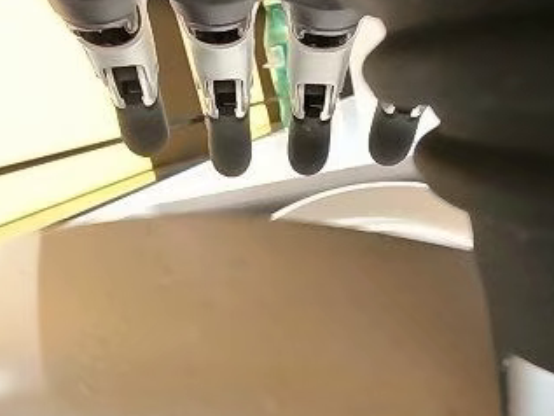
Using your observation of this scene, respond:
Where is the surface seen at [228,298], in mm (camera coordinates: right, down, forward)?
(-9, 17, 100)

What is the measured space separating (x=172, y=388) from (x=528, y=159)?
0.244 feet

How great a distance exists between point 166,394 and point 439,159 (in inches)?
2.65

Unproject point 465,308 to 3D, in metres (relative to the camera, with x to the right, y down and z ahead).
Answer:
(0.032, 0.017, 0.092)

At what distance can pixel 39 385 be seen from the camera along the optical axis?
108 millimetres

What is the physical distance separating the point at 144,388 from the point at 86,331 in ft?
0.055

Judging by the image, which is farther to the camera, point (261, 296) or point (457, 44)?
point (261, 296)

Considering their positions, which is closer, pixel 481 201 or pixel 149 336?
pixel 481 201

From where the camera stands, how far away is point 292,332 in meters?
0.097

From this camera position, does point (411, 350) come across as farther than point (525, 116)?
Yes

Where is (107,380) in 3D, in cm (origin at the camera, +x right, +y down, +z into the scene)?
(-3.4, 3.4, 10.4)

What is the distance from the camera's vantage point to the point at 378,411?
0.093 metres

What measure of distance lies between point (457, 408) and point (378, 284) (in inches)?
0.97

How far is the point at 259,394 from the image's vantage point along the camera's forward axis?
0.097m

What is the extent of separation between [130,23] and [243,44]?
0.058 meters

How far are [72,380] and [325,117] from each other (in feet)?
0.378

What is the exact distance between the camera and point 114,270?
0.347 ft

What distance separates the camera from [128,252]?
10.5cm

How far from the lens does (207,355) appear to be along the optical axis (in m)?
0.100

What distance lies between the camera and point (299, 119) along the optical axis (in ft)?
0.612

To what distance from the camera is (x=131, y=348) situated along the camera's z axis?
104mm
